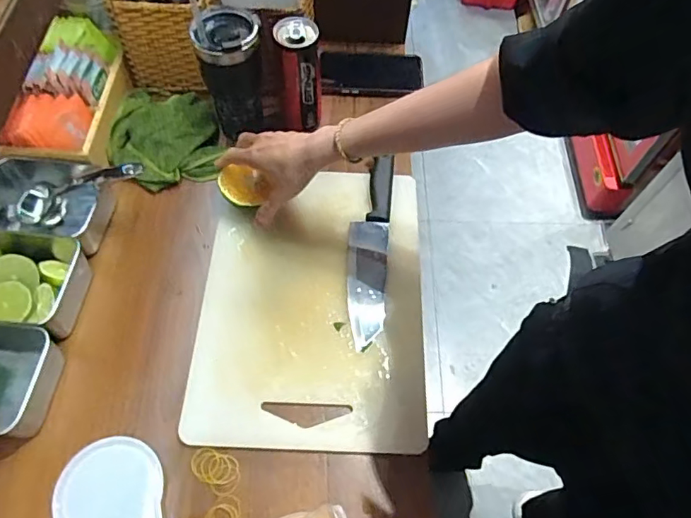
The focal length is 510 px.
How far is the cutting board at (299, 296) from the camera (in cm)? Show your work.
Edge pixels: (322, 172), (322, 451)
Actual span: about 32.2 cm
Apparent span = 451 - 172 = 279 px
Distance = focal length * actual span / apparent span = 510 * 32.2 / 279 = 58.9 cm
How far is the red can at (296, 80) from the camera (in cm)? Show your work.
Edge pixels: (294, 15), (298, 130)
Actual span: about 15.0 cm
Apparent span = sqrt((298 - 294)^2 + (130 - 15)^2) = 115 px
Distance = focal length * actual span / apparent span = 510 * 15.0 / 115 = 66.5 cm
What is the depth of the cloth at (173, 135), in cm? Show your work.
Edge pixels: (107, 148), (225, 148)
Actual span: about 15.5 cm
Apparent span = 225 - 107 = 118 px
Distance = focal length * actual span / apparent span = 510 * 15.5 / 118 = 67.0 cm
